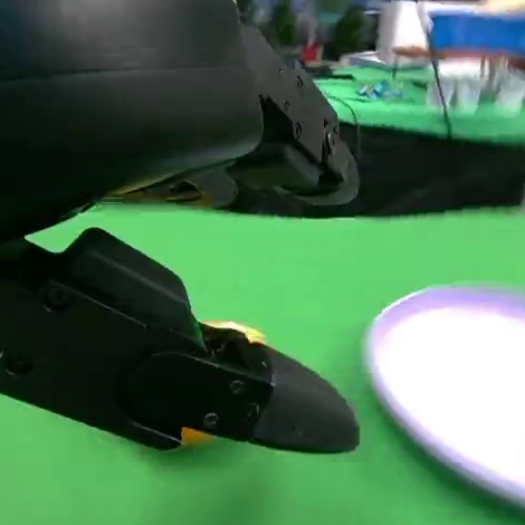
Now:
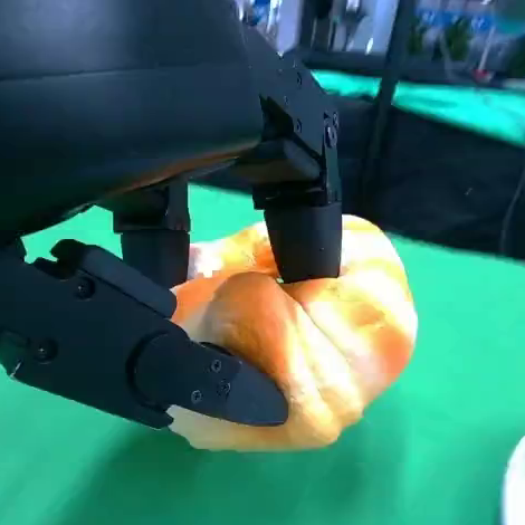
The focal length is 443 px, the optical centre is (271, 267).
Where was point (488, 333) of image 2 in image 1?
[354, 272]
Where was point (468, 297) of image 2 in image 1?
[337, 251]
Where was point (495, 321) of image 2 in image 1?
[357, 262]
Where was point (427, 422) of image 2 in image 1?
[327, 335]
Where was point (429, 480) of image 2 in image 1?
[336, 365]
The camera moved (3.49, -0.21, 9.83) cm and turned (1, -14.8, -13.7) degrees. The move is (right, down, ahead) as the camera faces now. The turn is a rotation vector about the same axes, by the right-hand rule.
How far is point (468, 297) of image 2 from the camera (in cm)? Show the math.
Same point in image 1: (337, 251)
Lens distortion: small
Corrected for the turn = (337, 251) rotated by (-1, 14.8, 13.7) degrees = (462, 289)
Shift in y = 289 − 297 = -8 px, too small to triangulate
Estimated depth ≈ 35.6 cm
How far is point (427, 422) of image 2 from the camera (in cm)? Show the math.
Same point in image 1: (327, 335)
Lens distortion: small
Corrected for the turn = (327, 335) rotated by (-1, 14.8, 13.7) degrees = (429, 374)
Shift in y = 374 − 422 = -48 px
Pixels from centre = 374 − 267 = 107 px
Depth = (focal length × move down − pixels from centre × move ahead) ÷ shift = (443 × (-0.21) − 107 × 9.83) ÷ (-48) = (-93.03 − 1051.81) ÷ (-48) = -1144.84 ÷ (-48) = 23.9 cm
